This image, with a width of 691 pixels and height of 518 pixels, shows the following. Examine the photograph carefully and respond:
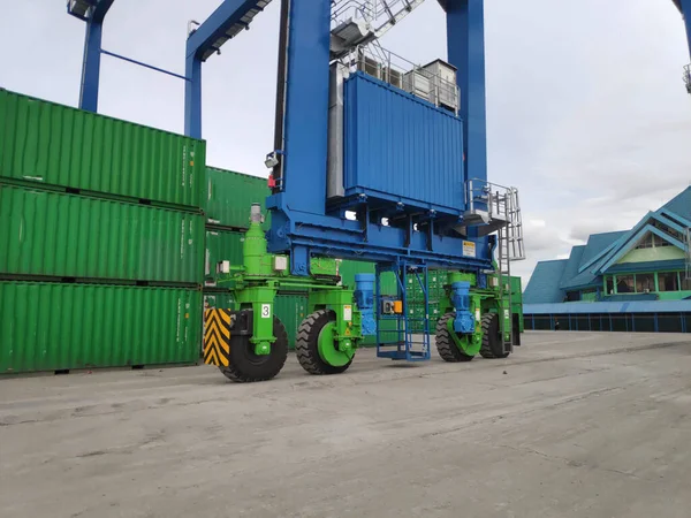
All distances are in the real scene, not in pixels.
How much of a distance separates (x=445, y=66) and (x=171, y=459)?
559 inches

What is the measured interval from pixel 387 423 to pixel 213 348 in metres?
4.85

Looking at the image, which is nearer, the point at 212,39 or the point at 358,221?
the point at 358,221

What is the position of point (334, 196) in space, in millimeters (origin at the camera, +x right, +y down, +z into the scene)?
(-281, -1611, 12094)

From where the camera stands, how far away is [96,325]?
11773 millimetres

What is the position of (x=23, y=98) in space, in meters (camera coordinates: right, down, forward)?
(-7.69, -3.84, 11.26)

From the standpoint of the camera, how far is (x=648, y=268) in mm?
41281

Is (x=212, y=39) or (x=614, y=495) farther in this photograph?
(x=212, y=39)

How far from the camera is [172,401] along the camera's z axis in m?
7.66

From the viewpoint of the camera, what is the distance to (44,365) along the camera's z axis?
36.3 feet

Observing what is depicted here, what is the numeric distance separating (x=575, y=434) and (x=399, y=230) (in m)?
9.01

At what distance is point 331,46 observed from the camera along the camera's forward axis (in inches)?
509

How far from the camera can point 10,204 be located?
35.8 feet

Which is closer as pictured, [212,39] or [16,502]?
[16,502]

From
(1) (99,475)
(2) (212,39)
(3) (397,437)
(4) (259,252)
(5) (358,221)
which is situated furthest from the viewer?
(2) (212,39)

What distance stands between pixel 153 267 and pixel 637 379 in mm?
12076

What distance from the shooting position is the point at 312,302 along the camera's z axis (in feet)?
38.3

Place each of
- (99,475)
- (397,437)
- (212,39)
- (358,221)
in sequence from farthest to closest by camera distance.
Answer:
1. (212,39)
2. (358,221)
3. (397,437)
4. (99,475)

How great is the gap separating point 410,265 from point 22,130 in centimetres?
1044

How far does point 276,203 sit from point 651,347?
17.1 m

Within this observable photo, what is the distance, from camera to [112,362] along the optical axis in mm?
11969

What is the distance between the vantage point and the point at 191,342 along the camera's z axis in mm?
13391

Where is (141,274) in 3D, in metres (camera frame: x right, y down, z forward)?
(-5.48, 0.42, 12.62)
